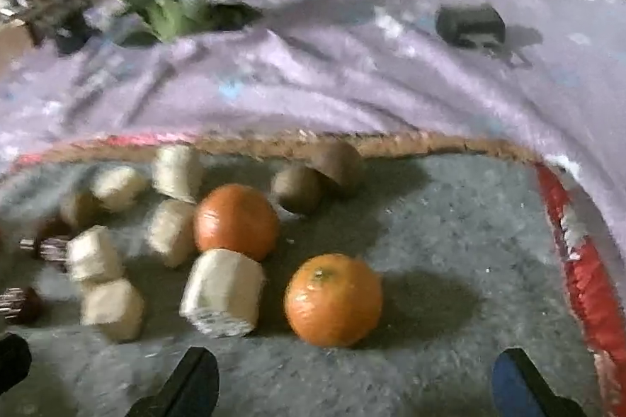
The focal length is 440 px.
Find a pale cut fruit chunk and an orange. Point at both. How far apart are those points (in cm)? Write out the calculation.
Pale cut fruit chunk: pixel (224, 283), depth ~ 15.0 cm
Orange: pixel (335, 299), depth ~ 13.9 cm
Offset in the image plane ~ 4.0 cm
Depth offset = 15.0 - 13.9 = 1.1 cm
Total distance = sqrt(offset in the image plane**2 + depth offset**2) = sqrt(4.0**2 + 1.1**2) = 4.1 cm
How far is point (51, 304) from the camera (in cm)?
17.8
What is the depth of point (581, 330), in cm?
14.3
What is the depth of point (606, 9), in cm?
36.7
